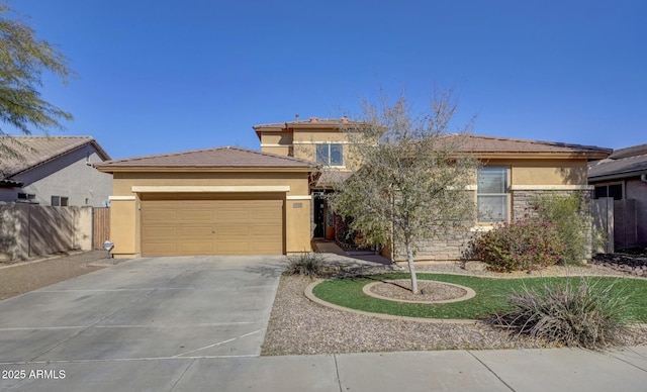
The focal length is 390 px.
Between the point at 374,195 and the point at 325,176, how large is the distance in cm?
128

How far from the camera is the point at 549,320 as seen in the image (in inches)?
208

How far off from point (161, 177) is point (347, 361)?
39.3 ft

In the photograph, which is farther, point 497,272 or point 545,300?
point 497,272

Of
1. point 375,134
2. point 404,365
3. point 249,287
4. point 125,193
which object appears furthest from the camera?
point 125,193

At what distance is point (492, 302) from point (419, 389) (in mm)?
3836

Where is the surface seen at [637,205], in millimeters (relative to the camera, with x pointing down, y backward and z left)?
(381, -15492, -12442)

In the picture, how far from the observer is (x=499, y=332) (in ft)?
18.2

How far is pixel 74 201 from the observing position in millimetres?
20953

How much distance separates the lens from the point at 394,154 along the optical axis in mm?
7473

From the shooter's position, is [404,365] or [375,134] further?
[375,134]

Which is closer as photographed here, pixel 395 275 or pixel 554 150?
pixel 395 275

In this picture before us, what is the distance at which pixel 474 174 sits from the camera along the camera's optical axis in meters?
8.30

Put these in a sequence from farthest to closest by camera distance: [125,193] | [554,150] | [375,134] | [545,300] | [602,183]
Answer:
[602,183]
[125,193]
[554,150]
[375,134]
[545,300]

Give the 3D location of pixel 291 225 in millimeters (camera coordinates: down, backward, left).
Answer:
(1121, -14695, 1197)

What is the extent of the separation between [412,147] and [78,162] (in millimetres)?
20780

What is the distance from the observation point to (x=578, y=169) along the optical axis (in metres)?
12.3

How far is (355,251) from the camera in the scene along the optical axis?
51.5ft

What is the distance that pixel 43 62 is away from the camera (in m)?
9.59

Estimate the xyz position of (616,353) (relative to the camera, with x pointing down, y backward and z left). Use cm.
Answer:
(196, -488, -365)

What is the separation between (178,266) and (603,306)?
36.4 feet

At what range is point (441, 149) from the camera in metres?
7.77

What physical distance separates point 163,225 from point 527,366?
13.3m
